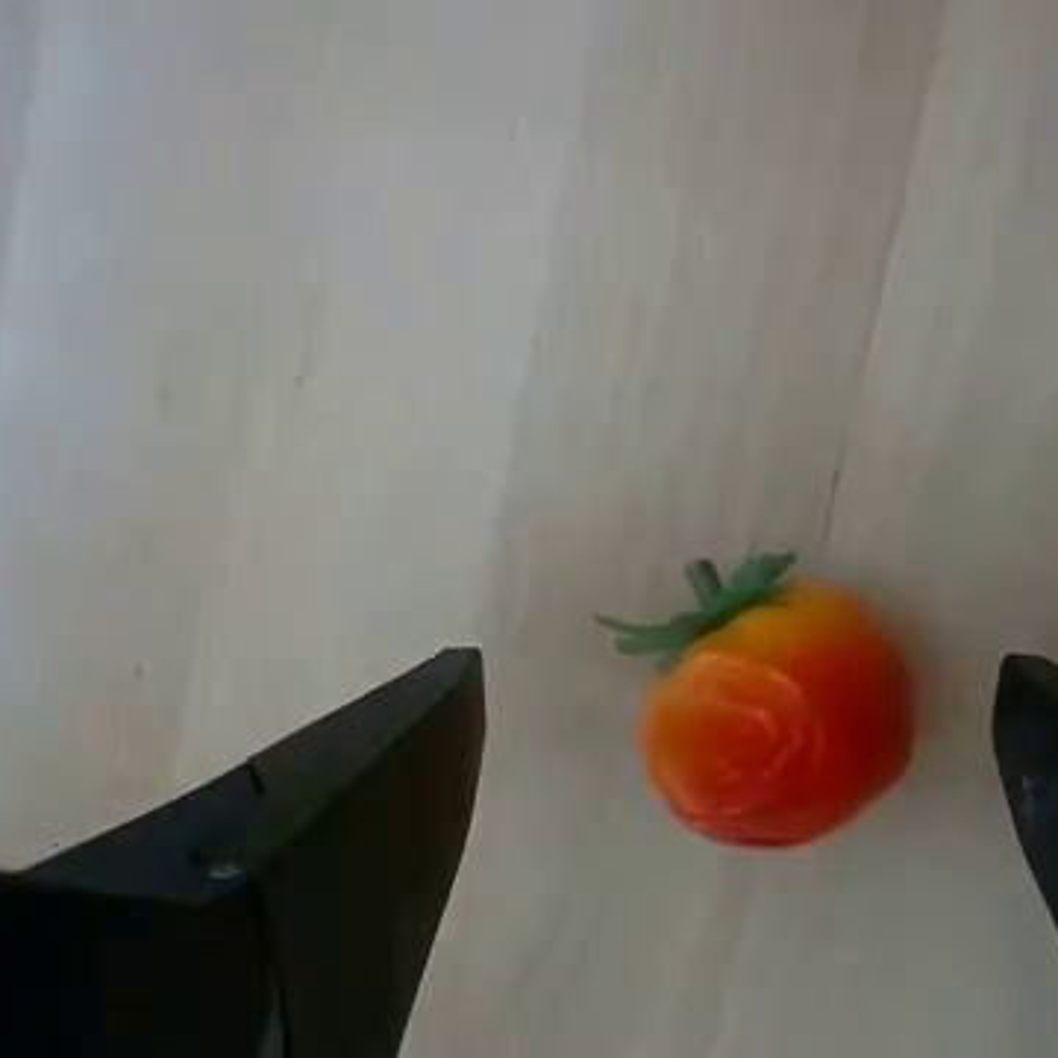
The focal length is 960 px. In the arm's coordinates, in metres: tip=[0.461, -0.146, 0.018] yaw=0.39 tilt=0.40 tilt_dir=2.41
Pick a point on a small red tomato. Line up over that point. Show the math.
Small red tomato: pixel (777, 721)
Spot straight below the gripper: (719, 705)
Gap right in the image: about 0.007 m
Gap up in the image: about -0.001 m
Image right, in the arm's axes = (cos(yaw), sin(yaw)) = (cos(0.39), sin(0.39)) = (0.925, 0.380)
Image up, in the arm's axes = (-sin(yaw), cos(yaw)) = (-0.380, 0.925)
Move = gap right * image right + gap up * image up = 0.007 * (0.925, 0.380) + (-0.001) * (-0.380, 0.925) = (0.007, 0.002) m
New position = tip + move = (0.461, -0.146) + (0.007, 0.002) = (0.468, -0.144) m
Length of the move = sqrt(0.007^2 + 0.002^2) = 0.007 m
Lined up already (within 0.02 m)? 0.007 < 0.02, so yes
